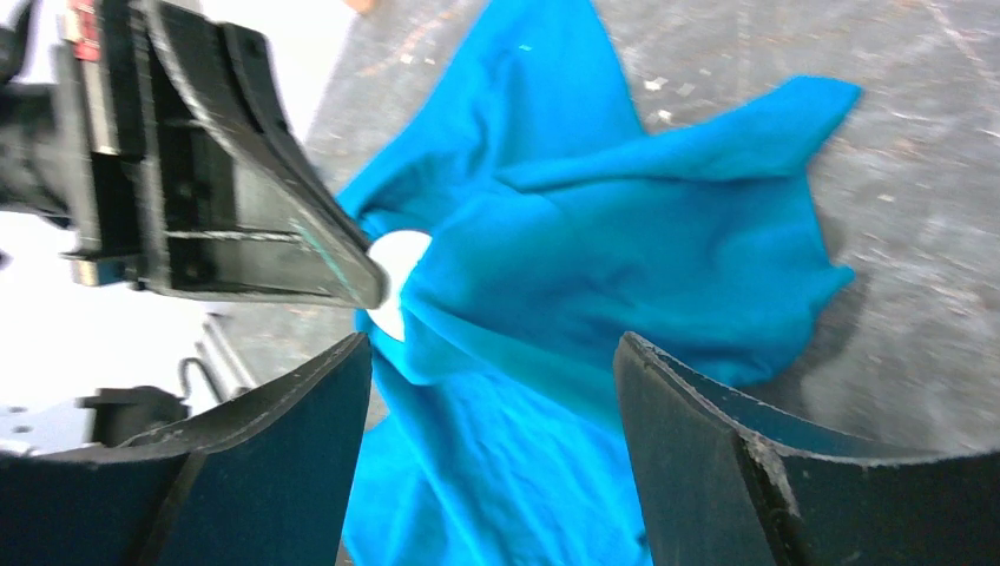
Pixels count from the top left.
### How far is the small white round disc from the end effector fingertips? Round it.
roughly 2 in

